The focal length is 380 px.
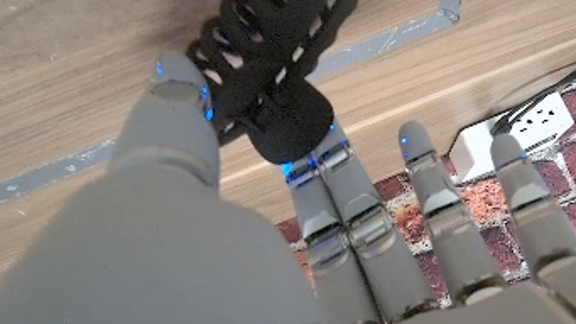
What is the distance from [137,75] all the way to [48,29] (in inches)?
1.69

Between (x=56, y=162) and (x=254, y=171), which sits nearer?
(x=56, y=162)

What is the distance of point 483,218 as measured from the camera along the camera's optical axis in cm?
45.3

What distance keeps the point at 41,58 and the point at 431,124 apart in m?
0.33

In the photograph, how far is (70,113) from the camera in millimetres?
246

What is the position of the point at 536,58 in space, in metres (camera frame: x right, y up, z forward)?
(0.249, 0.097, 0.352)

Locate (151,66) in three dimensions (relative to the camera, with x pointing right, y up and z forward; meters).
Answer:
(-0.070, 0.045, 0.233)

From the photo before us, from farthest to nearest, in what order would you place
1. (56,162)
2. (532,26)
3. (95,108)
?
1. (532,26)
2. (56,162)
3. (95,108)

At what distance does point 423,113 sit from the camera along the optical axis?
0.38 m

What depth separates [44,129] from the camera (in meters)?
0.25

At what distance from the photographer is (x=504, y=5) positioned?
272 millimetres

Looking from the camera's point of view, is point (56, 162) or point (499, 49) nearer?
point (56, 162)

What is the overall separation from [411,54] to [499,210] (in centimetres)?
27.9

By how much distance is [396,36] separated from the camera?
0.27 m

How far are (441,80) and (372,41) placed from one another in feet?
0.36

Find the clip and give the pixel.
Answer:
(277, 39)

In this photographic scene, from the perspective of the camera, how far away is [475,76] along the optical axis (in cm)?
34.8

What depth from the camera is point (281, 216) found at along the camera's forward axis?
0.50m
